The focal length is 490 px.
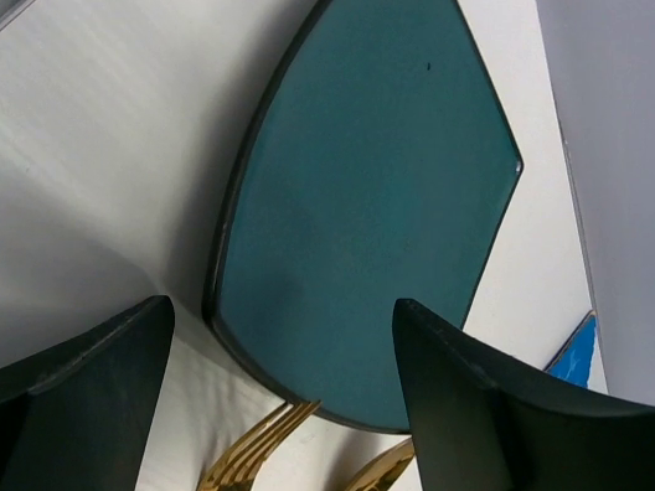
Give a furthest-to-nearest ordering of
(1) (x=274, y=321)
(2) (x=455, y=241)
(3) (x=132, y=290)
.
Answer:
1. (2) (x=455, y=241)
2. (1) (x=274, y=321)
3. (3) (x=132, y=290)

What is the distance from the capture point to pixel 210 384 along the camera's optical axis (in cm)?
17.0

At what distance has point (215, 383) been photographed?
171 millimetres

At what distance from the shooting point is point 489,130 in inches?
10.82

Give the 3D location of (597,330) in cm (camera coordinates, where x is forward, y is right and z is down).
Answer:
(70.5, 38.2, 12.0)

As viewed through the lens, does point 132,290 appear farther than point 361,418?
No

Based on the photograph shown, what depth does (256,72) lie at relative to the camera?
0.545 feet

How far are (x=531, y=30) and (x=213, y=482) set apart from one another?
350mm

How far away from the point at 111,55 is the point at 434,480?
0.13 metres

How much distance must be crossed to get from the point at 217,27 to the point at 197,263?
0.249 feet

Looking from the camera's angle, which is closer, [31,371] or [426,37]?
[31,371]

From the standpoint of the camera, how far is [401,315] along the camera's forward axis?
5.25 inches

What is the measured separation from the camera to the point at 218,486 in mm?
174

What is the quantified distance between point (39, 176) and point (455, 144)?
0.632ft

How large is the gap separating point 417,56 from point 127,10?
0.12 meters

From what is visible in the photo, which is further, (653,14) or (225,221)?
(653,14)

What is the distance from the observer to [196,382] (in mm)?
165

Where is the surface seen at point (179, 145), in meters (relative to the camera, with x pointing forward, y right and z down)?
(0.147, -0.046, -0.031)

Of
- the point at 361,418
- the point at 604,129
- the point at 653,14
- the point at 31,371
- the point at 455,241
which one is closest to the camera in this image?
the point at 31,371

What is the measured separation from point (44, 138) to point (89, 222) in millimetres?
25

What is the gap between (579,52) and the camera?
1.298ft

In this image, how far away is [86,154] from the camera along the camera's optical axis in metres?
0.13

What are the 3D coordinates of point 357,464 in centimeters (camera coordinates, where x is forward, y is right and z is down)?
(25.2, 1.6, 11.4)
